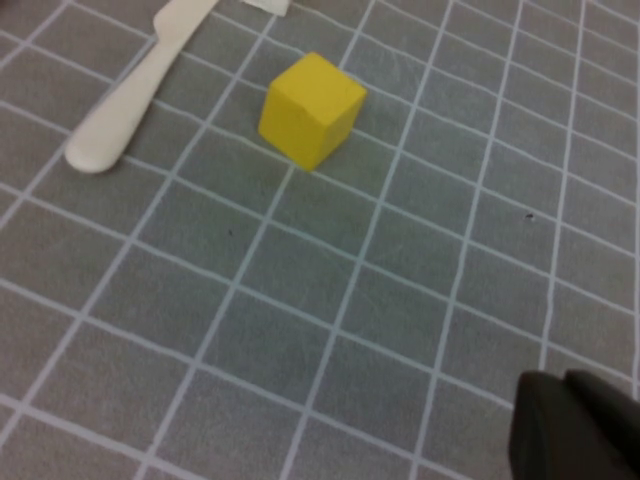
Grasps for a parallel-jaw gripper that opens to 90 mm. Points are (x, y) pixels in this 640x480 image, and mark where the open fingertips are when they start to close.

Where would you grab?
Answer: [[263, 93], [350, 159]]

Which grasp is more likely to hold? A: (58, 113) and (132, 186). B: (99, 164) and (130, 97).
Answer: A

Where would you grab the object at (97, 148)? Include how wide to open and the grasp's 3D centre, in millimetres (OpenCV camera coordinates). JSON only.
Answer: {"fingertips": [[73, 89], [177, 129]], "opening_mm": 52, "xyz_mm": [-93, -70, 296]}

